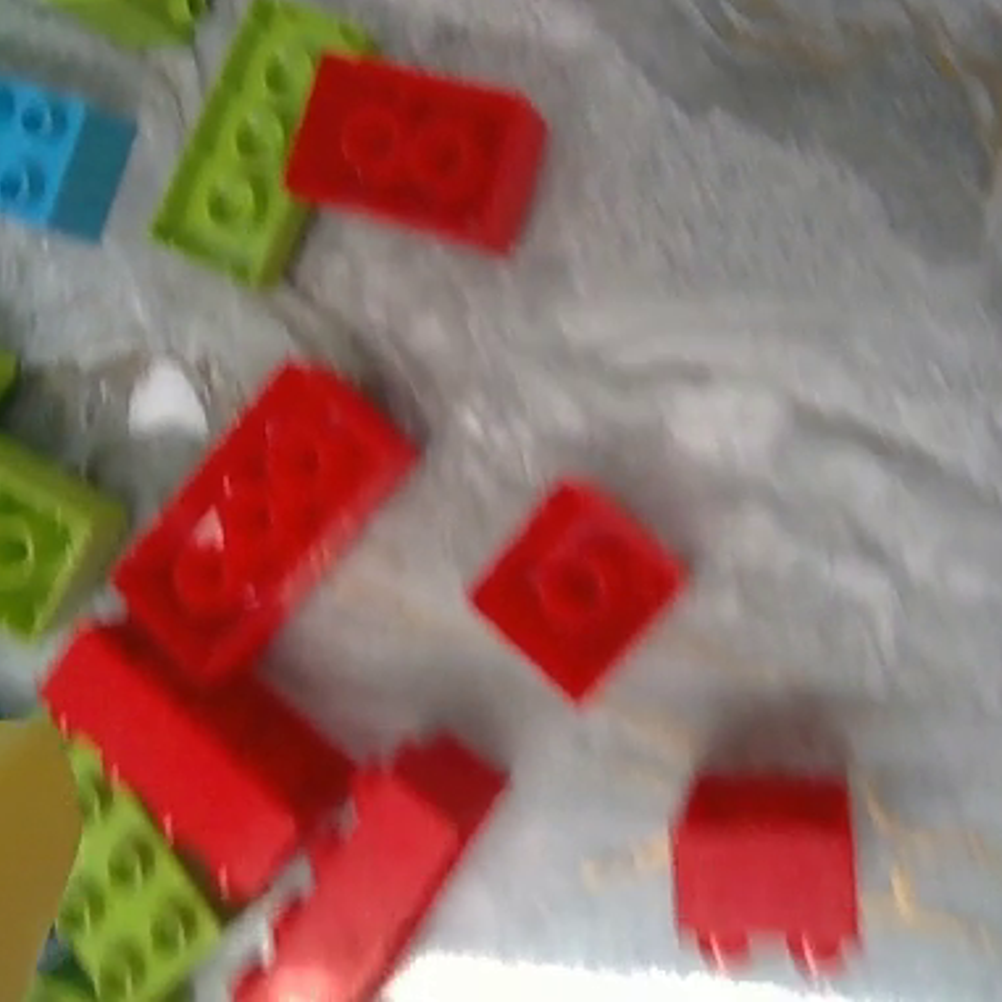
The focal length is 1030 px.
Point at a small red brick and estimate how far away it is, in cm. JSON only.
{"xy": [766, 856], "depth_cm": 17.5}
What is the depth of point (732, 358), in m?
0.215
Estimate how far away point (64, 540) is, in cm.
23.2
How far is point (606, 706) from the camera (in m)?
0.215
